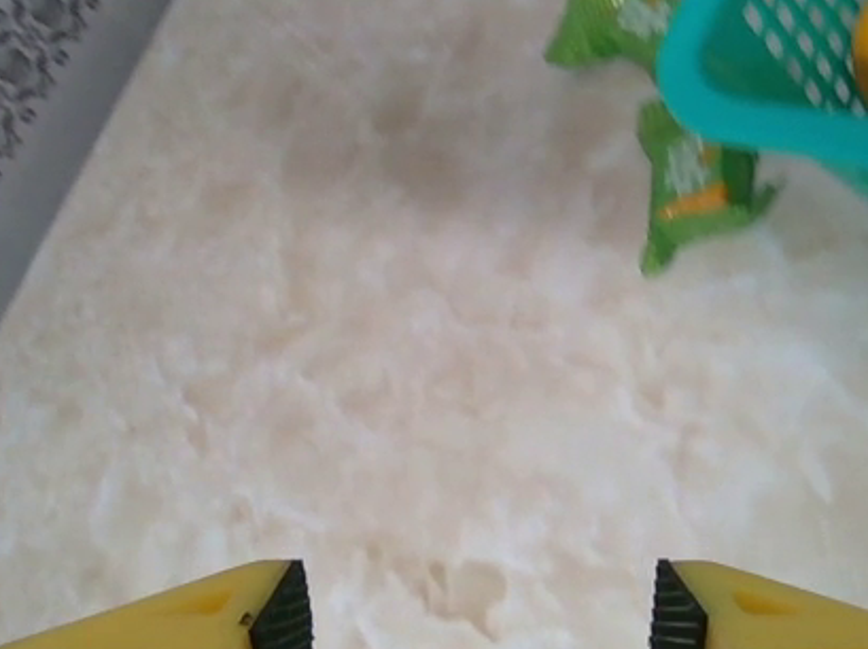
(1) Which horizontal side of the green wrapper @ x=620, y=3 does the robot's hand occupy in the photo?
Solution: left
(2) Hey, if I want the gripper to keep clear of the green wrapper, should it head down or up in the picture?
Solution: down
